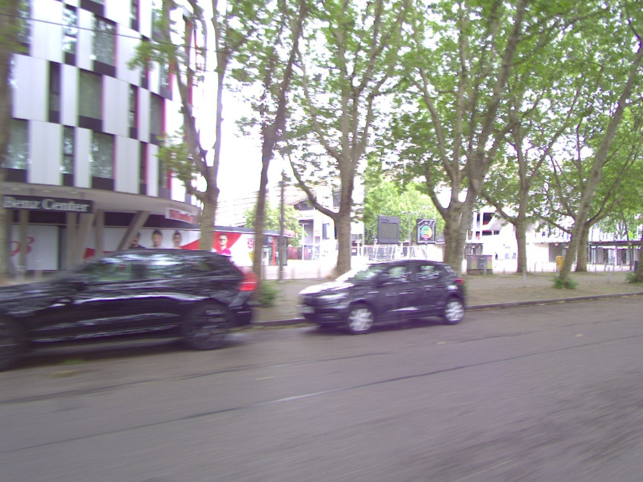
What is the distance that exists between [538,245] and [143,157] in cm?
6023

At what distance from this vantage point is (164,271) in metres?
6.78

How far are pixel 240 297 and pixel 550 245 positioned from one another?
67514mm

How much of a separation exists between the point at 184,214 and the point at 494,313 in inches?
951

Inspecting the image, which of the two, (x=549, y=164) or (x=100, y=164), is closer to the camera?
(x=100, y=164)

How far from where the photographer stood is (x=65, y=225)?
88.9 ft

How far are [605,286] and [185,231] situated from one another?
3054 cm

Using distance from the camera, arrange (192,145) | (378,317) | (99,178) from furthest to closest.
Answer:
(99,178) > (192,145) > (378,317)

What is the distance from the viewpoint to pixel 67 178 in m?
21.4

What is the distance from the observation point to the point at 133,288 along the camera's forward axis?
6416mm

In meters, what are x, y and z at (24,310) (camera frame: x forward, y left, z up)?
(5.76, 4.09, -0.92)

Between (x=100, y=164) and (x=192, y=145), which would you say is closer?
(x=192, y=145)

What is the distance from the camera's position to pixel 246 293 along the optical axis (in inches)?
277

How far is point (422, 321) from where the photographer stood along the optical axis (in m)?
9.12

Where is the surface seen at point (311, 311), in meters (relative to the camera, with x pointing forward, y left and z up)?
(8.26, 0.19, -1.41)

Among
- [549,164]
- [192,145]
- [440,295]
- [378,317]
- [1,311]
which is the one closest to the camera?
[1,311]

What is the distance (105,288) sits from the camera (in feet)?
20.3

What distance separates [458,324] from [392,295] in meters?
1.66

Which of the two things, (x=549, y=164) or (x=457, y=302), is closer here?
(x=457, y=302)

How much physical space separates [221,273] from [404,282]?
12.9 feet

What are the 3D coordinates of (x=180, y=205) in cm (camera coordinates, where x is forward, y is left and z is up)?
(2991, 1030, 252)

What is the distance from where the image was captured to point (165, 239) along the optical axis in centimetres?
3417

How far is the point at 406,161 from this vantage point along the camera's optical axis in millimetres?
24445
